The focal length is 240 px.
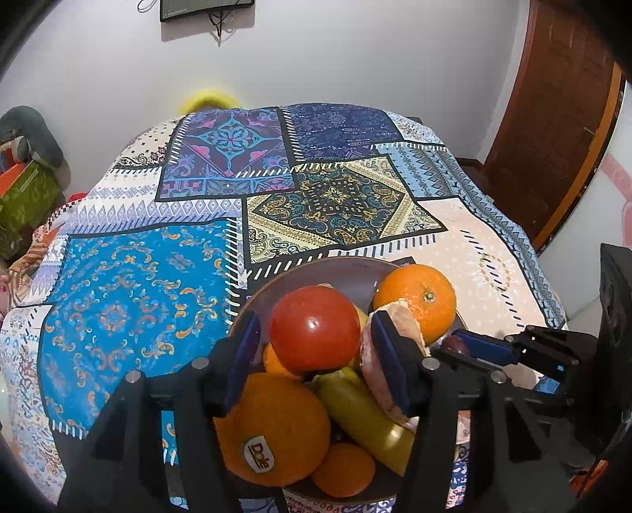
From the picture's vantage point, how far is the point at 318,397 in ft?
0.404

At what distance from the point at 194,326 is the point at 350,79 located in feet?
4.244

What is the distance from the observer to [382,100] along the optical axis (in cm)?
113.4

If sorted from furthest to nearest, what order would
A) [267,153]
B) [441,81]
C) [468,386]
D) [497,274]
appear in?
[441,81]
[267,153]
[497,274]
[468,386]

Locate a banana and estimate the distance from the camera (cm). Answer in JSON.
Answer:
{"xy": [363, 418], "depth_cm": 11.2}

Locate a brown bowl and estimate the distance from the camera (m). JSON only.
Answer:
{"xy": [336, 264], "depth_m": 0.204}

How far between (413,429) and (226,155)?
40.1 centimetres

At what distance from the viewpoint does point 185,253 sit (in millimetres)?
229

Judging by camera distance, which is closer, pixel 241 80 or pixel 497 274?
pixel 497 274

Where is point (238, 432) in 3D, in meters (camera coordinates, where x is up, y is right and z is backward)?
(-0.079, -0.035, -0.082)

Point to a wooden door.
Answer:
(553, 138)

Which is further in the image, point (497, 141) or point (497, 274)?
point (497, 141)

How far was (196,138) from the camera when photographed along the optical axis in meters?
0.337

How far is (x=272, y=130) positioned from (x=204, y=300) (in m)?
0.337

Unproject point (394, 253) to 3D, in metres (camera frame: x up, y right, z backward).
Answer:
(0.001, 0.081, -0.246)

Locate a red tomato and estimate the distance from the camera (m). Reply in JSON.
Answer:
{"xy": [316, 330], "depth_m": 0.108}

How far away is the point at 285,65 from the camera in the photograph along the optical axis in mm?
864

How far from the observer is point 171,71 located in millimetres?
692

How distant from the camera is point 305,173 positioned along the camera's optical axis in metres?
0.342

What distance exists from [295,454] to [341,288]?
0.434 ft

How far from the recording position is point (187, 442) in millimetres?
41
